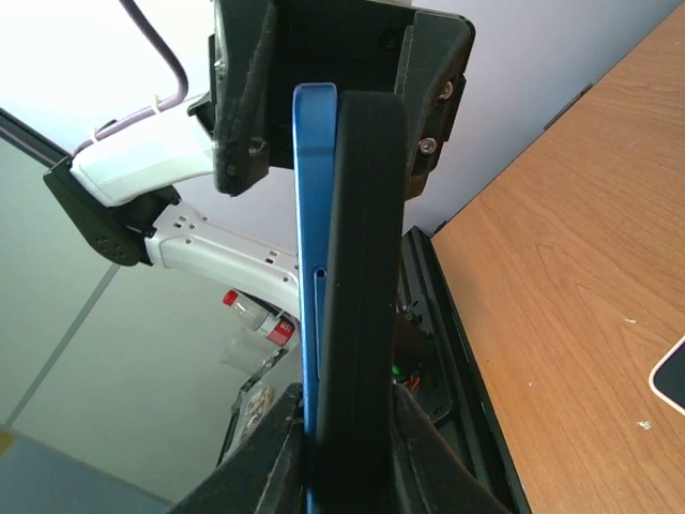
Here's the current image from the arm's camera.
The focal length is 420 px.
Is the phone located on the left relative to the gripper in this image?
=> no
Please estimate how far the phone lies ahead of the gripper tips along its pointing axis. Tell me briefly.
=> About 0.131 metres, forward only.
